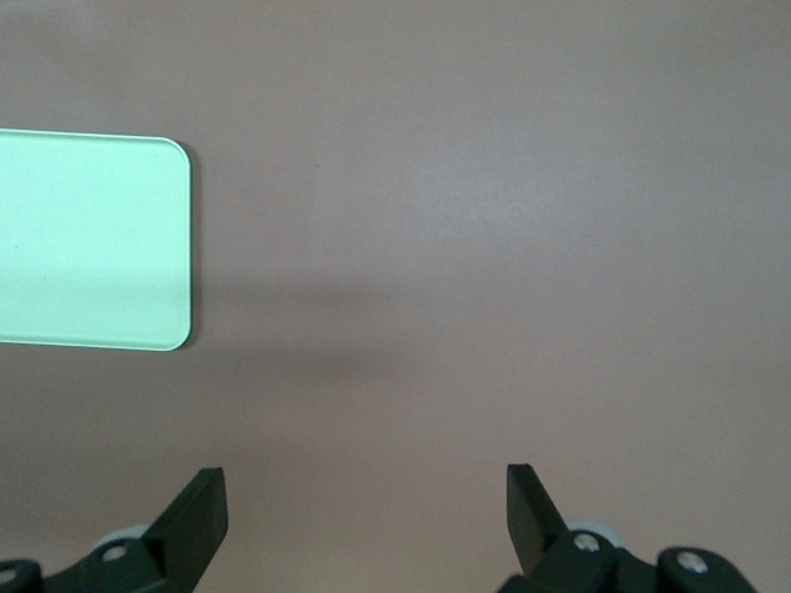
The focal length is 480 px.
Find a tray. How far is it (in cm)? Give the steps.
Position in the image: (94, 206)
Endpoints: (95, 135), (95, 346)
Size in the image = 346 - 135 = 211 px
Real size ≈ 26.6 cm
Depth = focal length * real size / size in the image = 480 * 26.6 / 211 = 60.5 cm
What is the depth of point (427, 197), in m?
0.59
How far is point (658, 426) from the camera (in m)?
0.62
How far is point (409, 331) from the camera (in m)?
0.61
